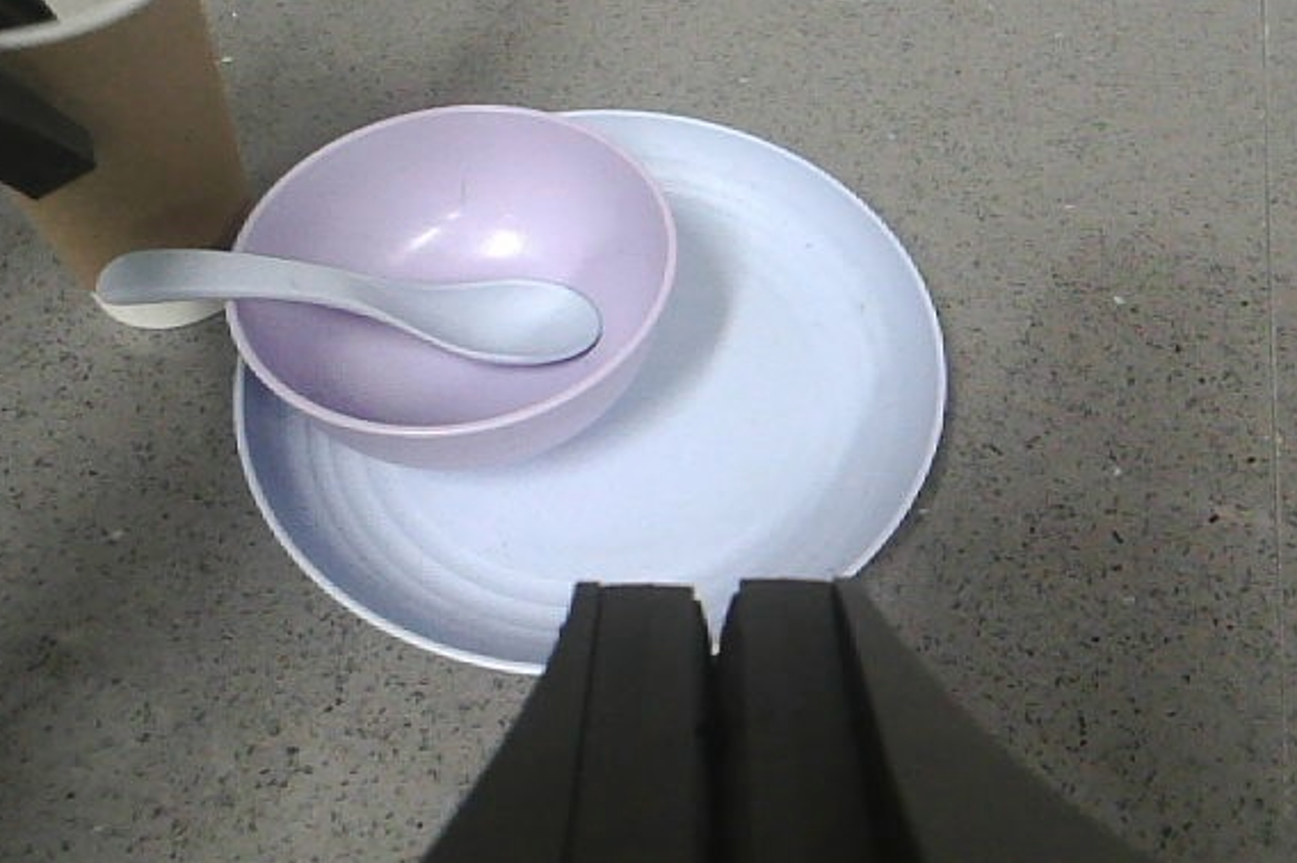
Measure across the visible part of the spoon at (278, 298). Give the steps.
True size: about 14.9 cm
Edges: (99, 282), (599, 329)
Size in the image = sqrt((599 - 99)^2 + (329 - 282)^2) = 502 px
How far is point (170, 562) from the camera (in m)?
0.344
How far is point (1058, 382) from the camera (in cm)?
39.7
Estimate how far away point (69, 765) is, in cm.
30.7
